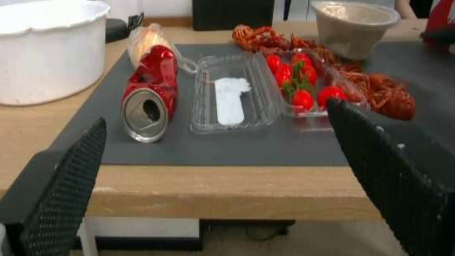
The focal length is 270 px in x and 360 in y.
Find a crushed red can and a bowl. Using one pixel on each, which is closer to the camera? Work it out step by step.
Crushed red can: pixel (149, 100), depth ≈ 30.7 cm
Bowl: pixel (36, 52), depth ≈ 37.6 cm
Compare the depths: 30.7 < 37.6
Closer: crushed red can
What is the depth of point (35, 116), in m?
0.38
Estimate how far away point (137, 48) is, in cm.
48.6
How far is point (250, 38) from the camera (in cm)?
58.7
